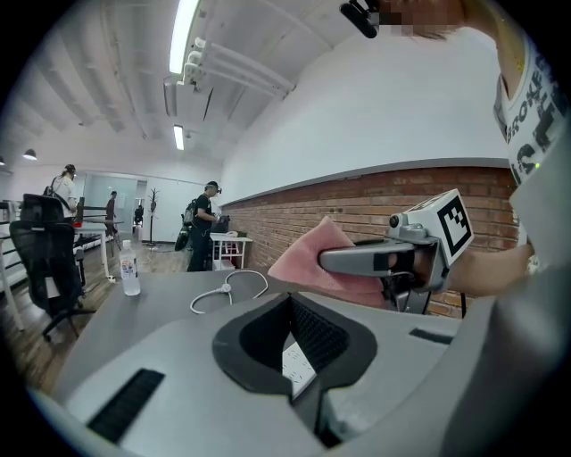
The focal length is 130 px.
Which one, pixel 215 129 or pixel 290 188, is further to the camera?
pixel 215 129

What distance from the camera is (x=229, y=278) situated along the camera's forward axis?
0.659m

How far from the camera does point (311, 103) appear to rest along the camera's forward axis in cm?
105.6

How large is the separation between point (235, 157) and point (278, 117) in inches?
79.57

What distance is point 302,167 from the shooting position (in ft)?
3.682

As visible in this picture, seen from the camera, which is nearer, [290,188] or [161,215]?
[290,188]

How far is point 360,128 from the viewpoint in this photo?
685 millimetres

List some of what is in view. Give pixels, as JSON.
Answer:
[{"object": "strip", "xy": [299, 365]}]

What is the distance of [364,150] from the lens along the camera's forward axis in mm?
677

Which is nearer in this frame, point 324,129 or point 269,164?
point 324,129

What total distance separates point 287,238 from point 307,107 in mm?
1407

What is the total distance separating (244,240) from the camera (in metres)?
2.103

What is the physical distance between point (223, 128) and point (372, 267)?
391.4cm

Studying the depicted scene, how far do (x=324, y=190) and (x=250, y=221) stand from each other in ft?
5.138

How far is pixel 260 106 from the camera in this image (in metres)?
2.043

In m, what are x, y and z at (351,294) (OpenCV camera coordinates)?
(0.081, 0.083, 0.147)

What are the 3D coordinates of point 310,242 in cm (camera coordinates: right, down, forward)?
(3.0, 1.8, 15.9)

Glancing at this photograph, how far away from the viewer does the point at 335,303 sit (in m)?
0.083
